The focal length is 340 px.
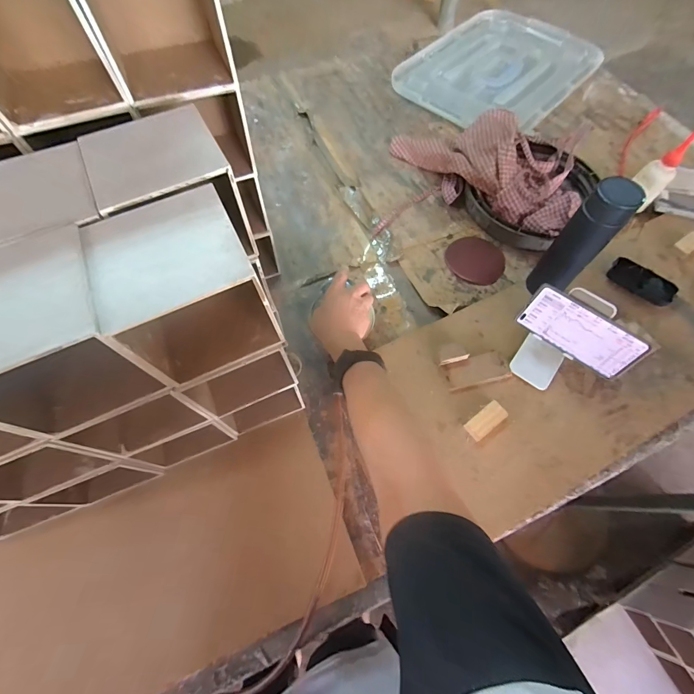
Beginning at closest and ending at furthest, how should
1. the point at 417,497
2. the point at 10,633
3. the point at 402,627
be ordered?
the point at 402,627, the point at 417,497, the point at 10,633

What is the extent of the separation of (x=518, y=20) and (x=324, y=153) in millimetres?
900

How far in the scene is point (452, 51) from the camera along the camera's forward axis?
1031 millimetres

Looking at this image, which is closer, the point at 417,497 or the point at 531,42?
the point at 417,497

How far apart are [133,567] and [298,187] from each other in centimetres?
74.7

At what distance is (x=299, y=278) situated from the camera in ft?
2.196

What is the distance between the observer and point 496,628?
0.187 metres

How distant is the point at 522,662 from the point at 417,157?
83.5 cm

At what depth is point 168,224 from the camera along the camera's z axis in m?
0.269

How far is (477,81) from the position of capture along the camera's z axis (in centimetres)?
94.9

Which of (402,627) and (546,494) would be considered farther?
(546,494)

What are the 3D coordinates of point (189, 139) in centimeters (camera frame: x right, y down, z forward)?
(-14.4, -18.9, 31.1)

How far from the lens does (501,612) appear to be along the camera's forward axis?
19.2 centimetres

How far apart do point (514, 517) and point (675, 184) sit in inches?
32.50

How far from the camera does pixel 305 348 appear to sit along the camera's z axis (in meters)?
0.600

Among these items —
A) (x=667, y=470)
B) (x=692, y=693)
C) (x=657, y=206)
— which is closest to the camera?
(x=657, y=206)

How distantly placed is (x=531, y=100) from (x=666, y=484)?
1.372 metres

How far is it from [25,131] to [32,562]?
0.523 metres

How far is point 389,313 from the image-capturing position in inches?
24.87

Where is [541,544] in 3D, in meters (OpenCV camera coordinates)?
(0.651, 0.661, 1.142)

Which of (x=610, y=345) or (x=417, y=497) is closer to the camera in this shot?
(x=417, y=497)

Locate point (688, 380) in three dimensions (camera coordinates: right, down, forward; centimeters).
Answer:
(56.5, 5.6, 56.4)

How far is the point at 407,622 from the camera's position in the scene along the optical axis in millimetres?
201
